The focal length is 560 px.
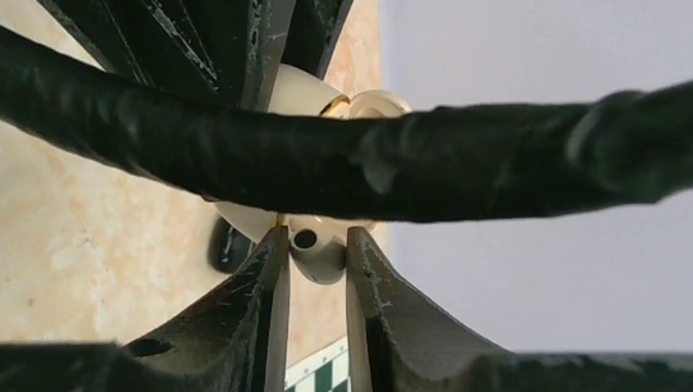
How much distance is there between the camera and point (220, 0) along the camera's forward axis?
0.362 feet

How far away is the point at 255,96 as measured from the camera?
0.399 ft

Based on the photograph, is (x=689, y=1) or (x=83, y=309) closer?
(x=83, y=309)

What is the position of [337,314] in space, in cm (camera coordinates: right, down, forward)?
(-1.1, 14.0, 67.2)

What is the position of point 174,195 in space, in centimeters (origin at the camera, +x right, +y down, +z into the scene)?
(-13.5, -0.1, 43.4)

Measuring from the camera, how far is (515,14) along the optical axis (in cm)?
63.8

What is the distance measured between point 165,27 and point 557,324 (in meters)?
0.696

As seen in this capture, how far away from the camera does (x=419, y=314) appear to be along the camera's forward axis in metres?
0.088

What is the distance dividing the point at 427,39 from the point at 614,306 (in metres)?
0.394

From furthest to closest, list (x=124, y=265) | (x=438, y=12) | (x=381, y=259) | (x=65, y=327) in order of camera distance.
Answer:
(x=438, y=12)
(x=124, y=265)
(x=65, y=327)
(x=381, y=259)

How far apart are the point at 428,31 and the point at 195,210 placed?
398mm

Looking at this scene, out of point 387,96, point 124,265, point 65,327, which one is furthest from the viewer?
point 124,265

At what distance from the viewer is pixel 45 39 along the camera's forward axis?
33.2 cm

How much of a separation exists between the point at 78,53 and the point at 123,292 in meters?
0.172

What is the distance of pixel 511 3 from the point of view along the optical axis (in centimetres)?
63.6

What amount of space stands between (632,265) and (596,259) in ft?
0.125

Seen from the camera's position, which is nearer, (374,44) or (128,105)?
(128,105)

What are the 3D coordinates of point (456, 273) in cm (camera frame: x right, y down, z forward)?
(14.8, 10.4, 76.2)

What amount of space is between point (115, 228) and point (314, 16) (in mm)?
302

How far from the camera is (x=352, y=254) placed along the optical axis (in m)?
0.118

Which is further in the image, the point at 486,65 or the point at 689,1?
the point at 486,65

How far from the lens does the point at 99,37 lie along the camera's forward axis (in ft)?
0.404

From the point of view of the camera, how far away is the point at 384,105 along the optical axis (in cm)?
14.6
